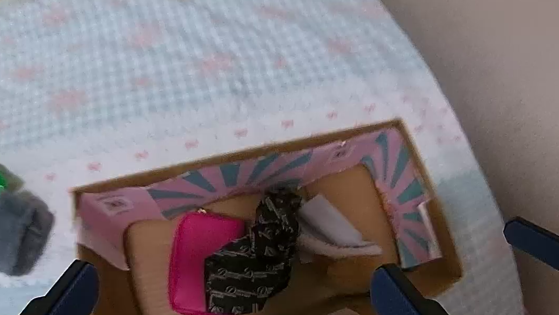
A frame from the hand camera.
If this image had been mistakenly mirrored left-to-right, on which side of the grey fabric roll would the pink pouch appear, left or right? Answer: Left
If the grey fabric roll stays put and the pink pouch is nudged so they touch, which way is the pink pouch nudged, right or left, as the camera sees it? Answer: Left
